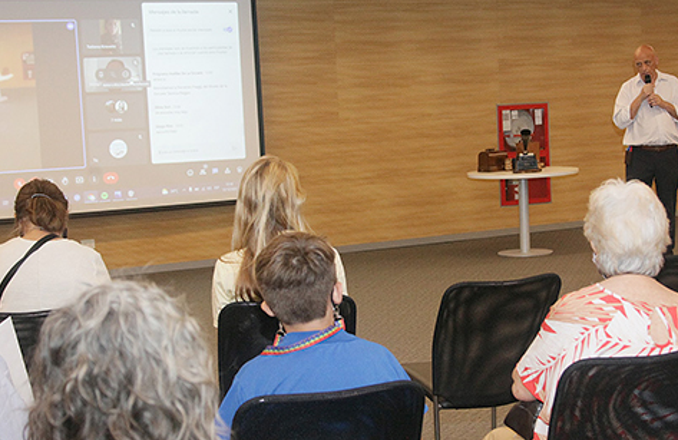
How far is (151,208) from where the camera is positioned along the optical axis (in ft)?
27.8

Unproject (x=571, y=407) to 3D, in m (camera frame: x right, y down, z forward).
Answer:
(0.53, 0.43, 2.07)

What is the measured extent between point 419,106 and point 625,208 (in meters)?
7.23

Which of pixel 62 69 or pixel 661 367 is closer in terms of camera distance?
pixel 661 367

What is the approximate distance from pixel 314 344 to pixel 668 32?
30.9ft

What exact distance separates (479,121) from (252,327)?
7.08 meters

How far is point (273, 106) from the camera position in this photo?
9.06m

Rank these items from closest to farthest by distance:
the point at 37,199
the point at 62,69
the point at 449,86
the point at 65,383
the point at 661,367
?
the point at 65,383, the point at 661,367, the point at 37,199, the point at 62,69, the point at 449,86

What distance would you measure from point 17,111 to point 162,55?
131 centimetres

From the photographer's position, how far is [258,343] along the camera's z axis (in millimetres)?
3102

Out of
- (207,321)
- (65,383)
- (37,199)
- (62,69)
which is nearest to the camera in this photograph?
(65,383)

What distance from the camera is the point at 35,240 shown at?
12.1 ft

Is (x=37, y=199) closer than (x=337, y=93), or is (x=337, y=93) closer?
(x=37, y=199)

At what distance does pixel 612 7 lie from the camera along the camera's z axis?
33.4 ft

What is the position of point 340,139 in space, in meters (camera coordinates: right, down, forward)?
(0.02, -0.80, 9.31)

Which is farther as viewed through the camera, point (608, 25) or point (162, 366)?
point (608, 25)

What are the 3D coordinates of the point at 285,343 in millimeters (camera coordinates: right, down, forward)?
(-125, 292, 2198)

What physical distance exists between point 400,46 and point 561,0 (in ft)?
6.46

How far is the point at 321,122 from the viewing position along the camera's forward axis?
9.23 metres

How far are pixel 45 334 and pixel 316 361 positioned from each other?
0.90m

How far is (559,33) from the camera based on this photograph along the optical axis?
10.0 metres

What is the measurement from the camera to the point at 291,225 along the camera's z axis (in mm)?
3452

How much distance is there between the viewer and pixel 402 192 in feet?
31.3
